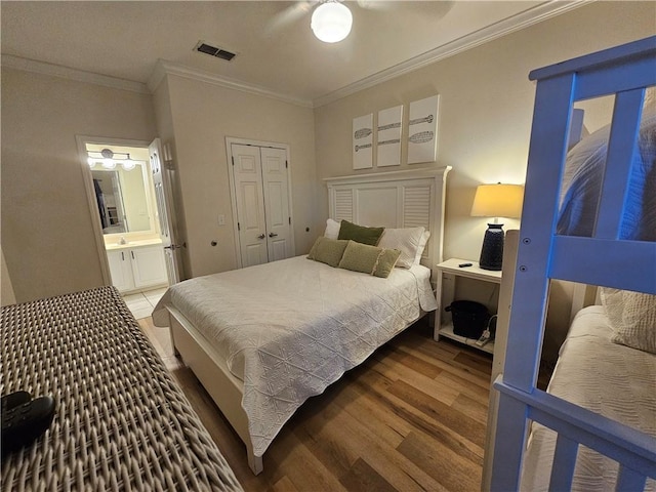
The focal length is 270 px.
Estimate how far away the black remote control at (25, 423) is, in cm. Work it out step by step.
Edges: (18, 391), (18, 450)
Physical size across the line of sight ≈ 9.3 cm
Size in pixels = 450 - 391 = 59 px
Distance = focal length · physical size / size in pixels = 270 · 9.3 / 59 = 42.6 cm
